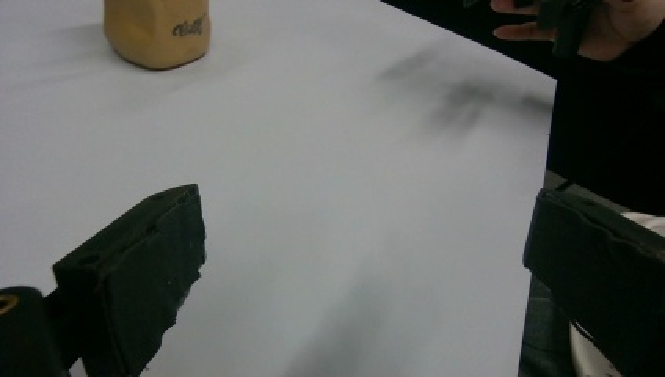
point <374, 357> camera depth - 16 centimeters.
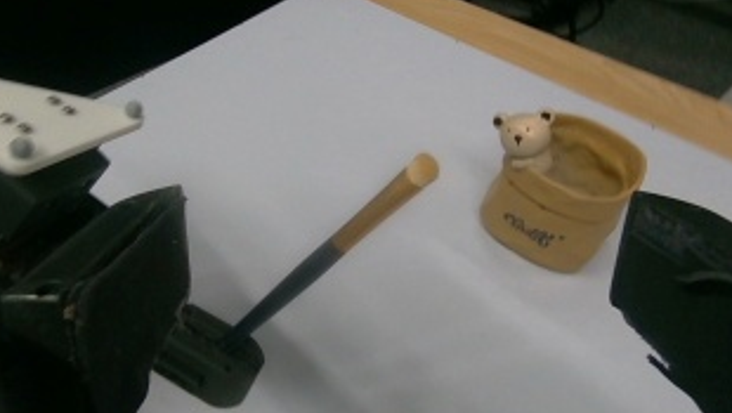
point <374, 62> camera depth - 50 centimeters.
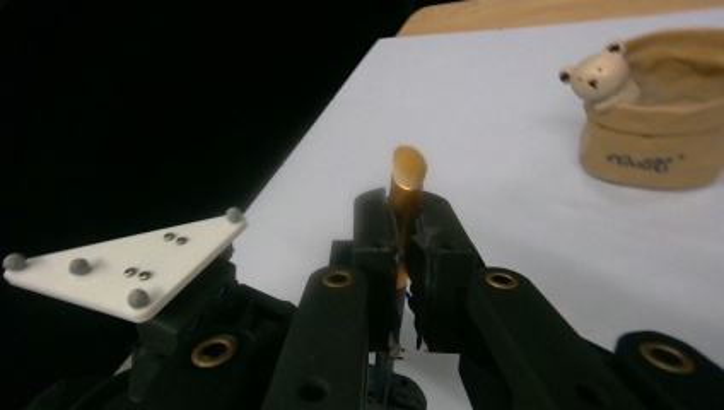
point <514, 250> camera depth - 27 centimeters.
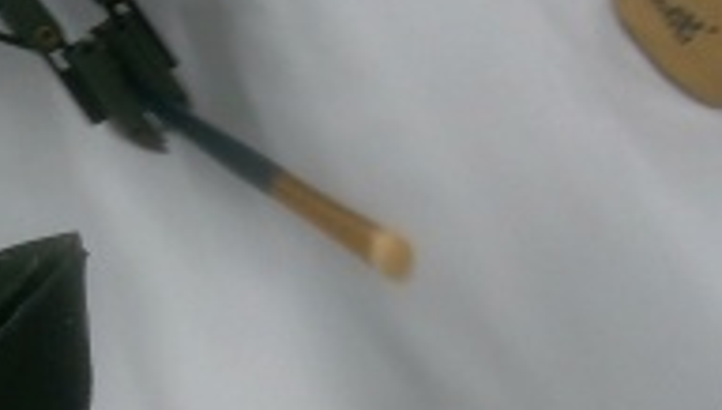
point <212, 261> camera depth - 30 centimeters.
